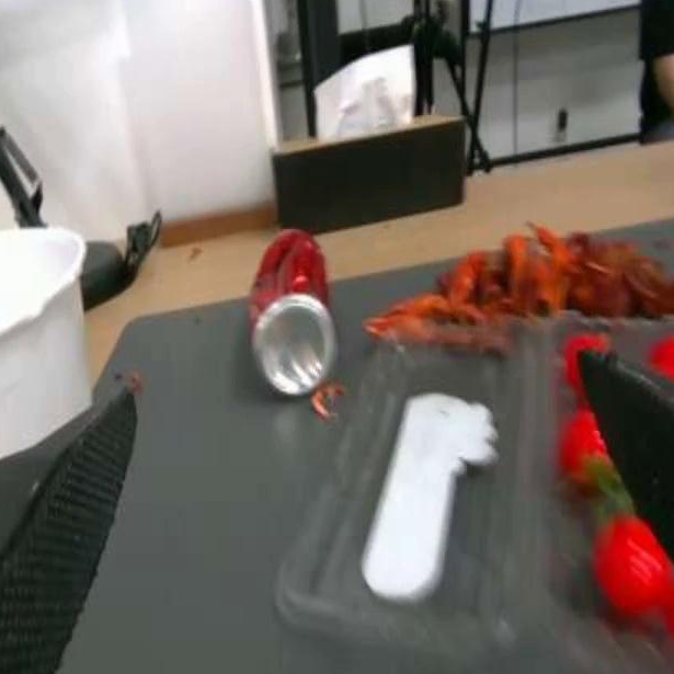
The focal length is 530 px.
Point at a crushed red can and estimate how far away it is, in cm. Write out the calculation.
Position in the image: (293, 327)
Edges: (250, 315), (328, 310)
Size in the image = √((328 − 250)² + (315 − 310)²) = 78 px
Physical size ≈ 5.4 cm
Distance = focal length × physical size ÷ size in the image = 530 × 5.4 ÷ 78 = 36.7 cm
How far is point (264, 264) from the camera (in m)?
0.443
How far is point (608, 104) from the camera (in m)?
2.756
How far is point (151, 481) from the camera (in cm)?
32.6
